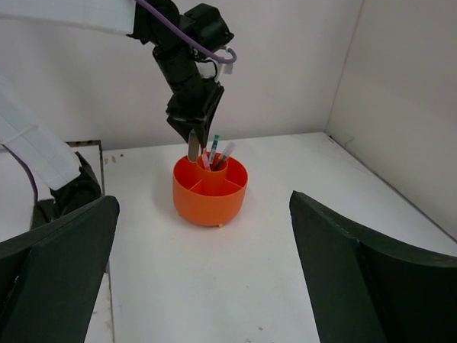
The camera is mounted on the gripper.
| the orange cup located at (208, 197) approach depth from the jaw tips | 8.6in |
